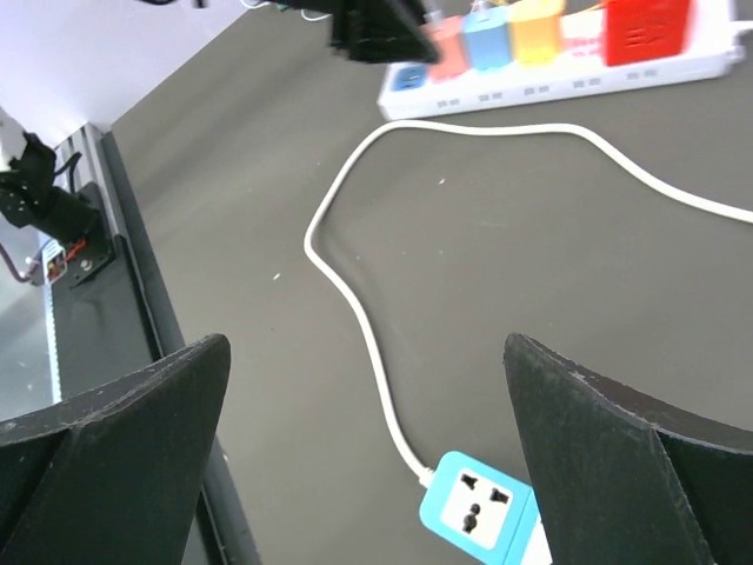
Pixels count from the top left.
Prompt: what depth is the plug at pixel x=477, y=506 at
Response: 26.9 centimetres

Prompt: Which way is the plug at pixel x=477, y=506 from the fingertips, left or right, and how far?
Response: right 6.3 centimetres

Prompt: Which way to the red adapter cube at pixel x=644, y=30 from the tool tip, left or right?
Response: right

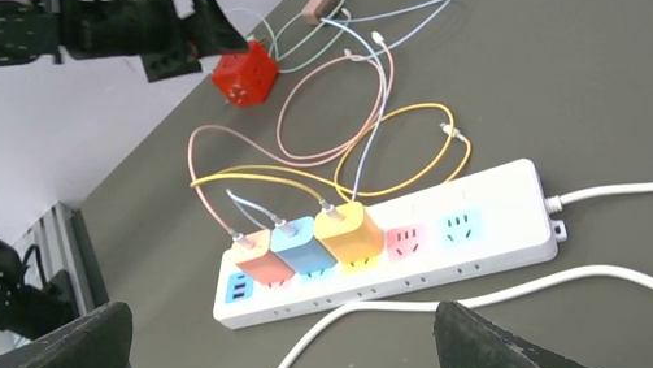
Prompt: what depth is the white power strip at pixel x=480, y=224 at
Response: 37.6 centimetres

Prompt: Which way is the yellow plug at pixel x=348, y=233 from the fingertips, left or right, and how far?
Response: right 4.6 centimetres

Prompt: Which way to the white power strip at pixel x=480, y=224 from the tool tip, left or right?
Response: right

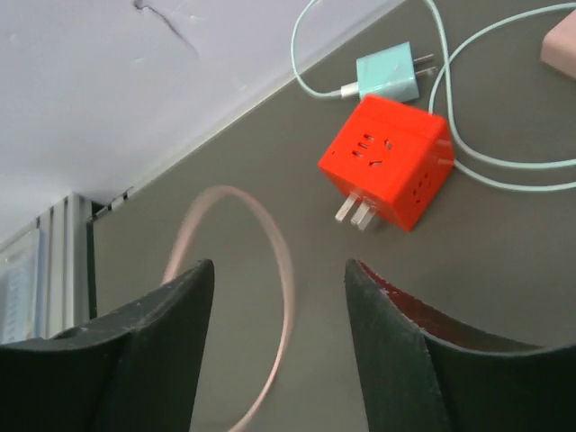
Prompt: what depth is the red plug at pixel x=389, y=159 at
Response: 20.5 centimetres

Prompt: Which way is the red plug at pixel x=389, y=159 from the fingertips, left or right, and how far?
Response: right 6.3 centimetres

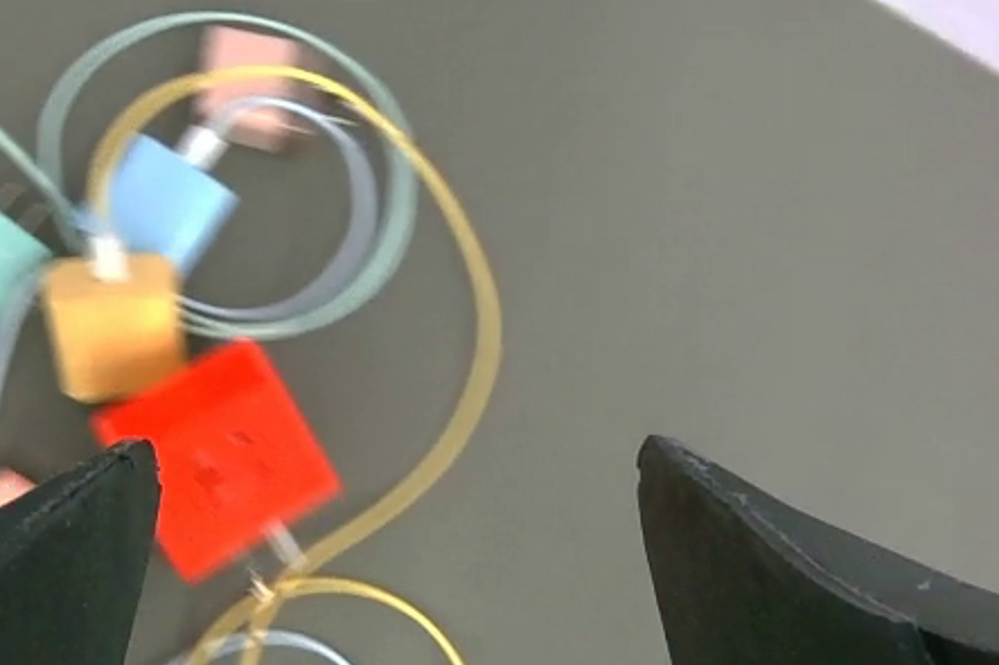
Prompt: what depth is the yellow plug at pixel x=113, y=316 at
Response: 30.0 centimetres

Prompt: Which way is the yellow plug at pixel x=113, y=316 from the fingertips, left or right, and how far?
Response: left 9.6 centimetres

